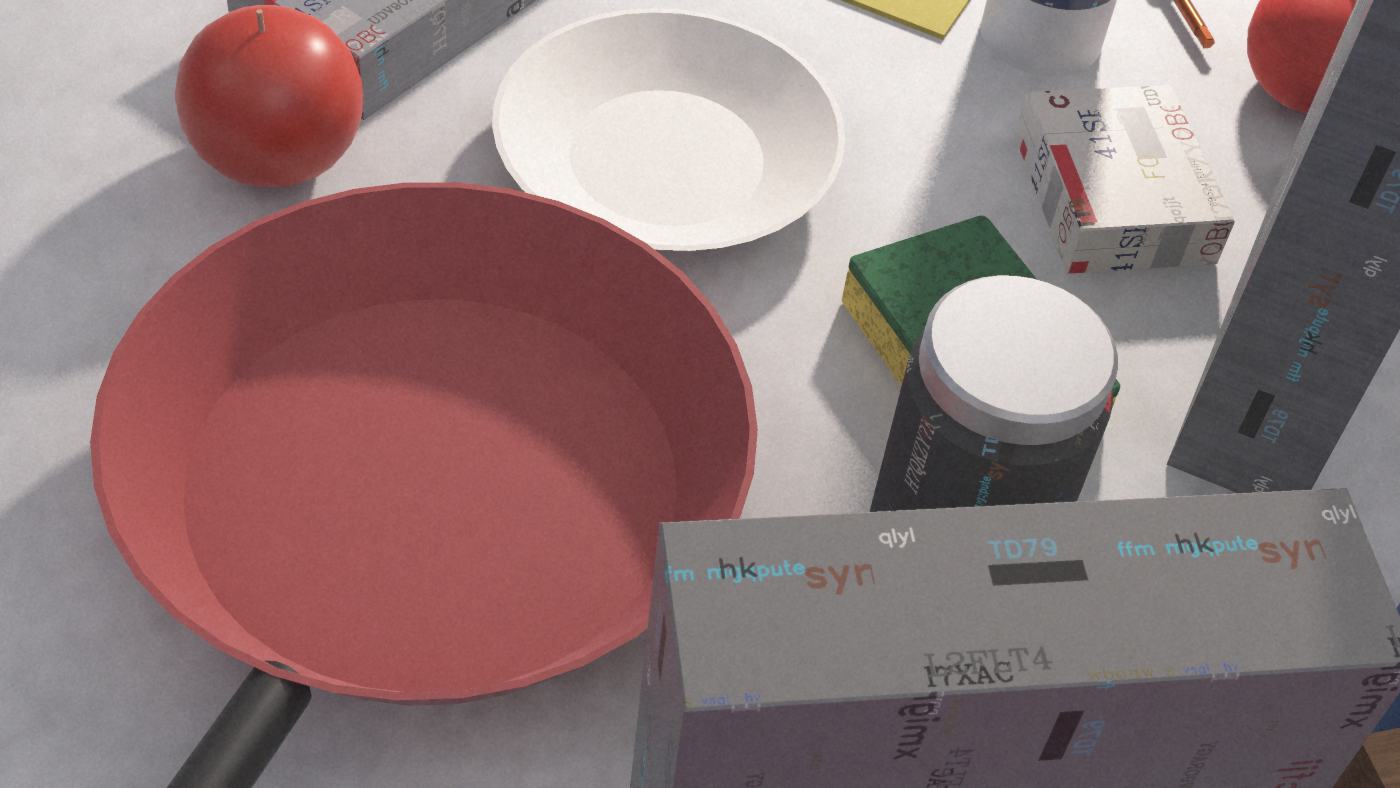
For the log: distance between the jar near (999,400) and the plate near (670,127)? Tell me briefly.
Roughly 0.306 meters.
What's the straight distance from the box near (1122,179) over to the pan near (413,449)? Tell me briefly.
It comes to 0.330 meters.
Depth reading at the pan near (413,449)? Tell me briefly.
That's 0.735 meters.
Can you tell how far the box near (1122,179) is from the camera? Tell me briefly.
I'd estimate 0.829 meters.
